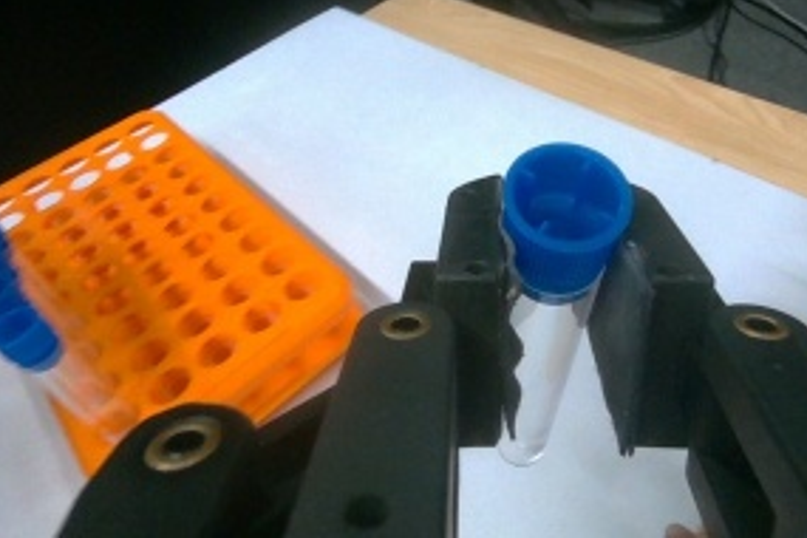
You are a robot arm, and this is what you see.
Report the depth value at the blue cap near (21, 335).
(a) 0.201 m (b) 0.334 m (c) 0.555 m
a
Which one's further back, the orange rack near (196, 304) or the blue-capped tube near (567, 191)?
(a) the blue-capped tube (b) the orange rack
b
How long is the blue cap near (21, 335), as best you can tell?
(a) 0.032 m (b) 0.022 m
b
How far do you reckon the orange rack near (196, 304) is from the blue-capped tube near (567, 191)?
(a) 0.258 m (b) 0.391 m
a
